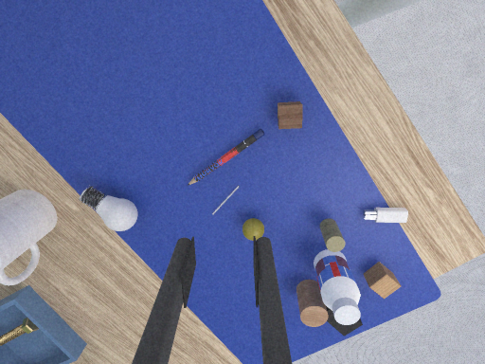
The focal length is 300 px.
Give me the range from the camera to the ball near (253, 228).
Around 15.7 inches

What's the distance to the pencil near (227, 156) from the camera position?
Around 15.1 inches

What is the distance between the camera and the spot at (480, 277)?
Around 59.3 inches

